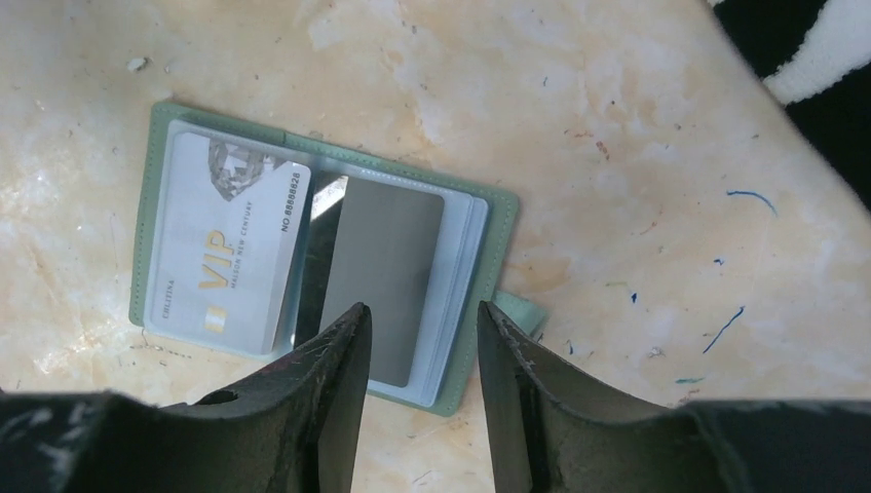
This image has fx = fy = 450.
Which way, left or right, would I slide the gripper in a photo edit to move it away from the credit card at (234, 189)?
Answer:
Right
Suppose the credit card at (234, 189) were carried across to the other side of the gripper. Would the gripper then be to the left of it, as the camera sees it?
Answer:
Yes
